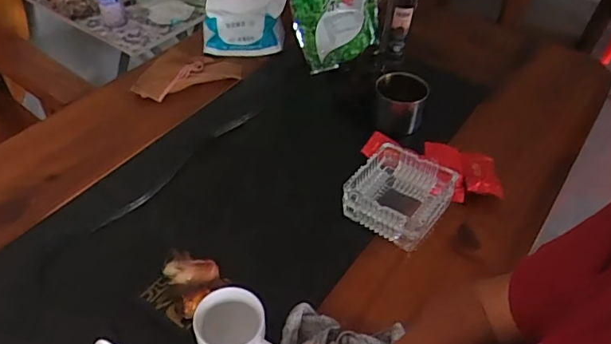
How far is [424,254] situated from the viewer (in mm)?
695

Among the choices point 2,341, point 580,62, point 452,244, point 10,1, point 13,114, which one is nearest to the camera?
point 2,341

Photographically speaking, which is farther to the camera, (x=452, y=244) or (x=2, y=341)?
(x=452, y=244)

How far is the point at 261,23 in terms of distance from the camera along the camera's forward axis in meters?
1.008

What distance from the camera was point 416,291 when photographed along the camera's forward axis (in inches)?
26.06

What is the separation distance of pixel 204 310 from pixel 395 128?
18.79 inches

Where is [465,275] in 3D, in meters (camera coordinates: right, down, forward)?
(0.212, 0.137, 0.669)

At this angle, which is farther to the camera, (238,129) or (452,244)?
(238,129)

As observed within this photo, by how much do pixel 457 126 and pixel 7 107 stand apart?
1121 millimetres

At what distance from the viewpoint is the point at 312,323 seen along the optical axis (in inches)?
23.62

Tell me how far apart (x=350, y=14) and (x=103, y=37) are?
2.421 feet

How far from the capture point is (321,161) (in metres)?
0.879

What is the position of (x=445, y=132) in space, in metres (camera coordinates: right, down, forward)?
(0.250, -0.071, 0.903)

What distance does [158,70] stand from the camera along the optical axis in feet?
3.028

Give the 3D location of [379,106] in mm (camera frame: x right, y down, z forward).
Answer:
(128, -113, 874)

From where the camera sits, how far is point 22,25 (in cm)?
152.7

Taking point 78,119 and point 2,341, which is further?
point 78,119

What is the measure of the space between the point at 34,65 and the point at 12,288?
24.12 inches

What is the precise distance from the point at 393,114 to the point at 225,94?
30.9 centimetres

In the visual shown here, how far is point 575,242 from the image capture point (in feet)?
1.124

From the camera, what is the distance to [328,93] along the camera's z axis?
934 mm

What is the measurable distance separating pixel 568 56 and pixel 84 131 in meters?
0.934

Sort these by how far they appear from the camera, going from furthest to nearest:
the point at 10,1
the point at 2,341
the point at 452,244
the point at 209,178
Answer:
the point at 10,1
the point at 209,178
the point at 452,244
the point at 2,341
